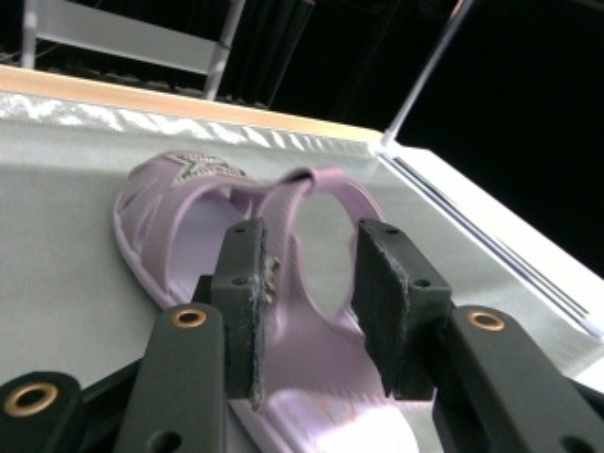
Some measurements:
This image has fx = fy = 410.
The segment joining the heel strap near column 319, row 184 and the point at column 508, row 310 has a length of 21.2 centimeters.
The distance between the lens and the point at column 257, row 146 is 32.3 centimeters.
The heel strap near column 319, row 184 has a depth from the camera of 13.0 centimeters.
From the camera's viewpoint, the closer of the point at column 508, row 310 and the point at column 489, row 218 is the point at column 508, row 310.
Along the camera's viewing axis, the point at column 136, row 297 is 15.9 centimeters out.
